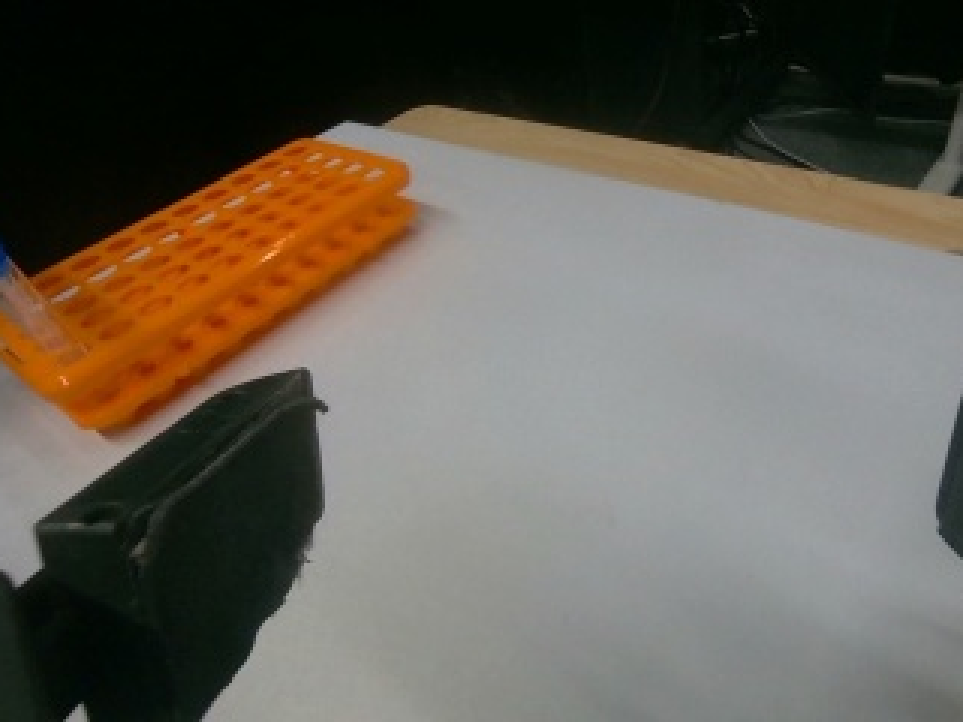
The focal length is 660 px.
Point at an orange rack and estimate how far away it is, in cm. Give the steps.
Pixel: (176, 293)
Opposite edges: (24, 380), (406, 176)
Size in pixels = √((406 − 24)² + (380 − 176)²) = 433 px
Actual size ≈ 23.5 cm
Distance = focal length × actual size / size in pixels = 660 × 23.5 / 433 = 35.8 cm
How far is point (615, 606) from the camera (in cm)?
24.0
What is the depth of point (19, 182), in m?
0.88
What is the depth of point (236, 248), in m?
0.38
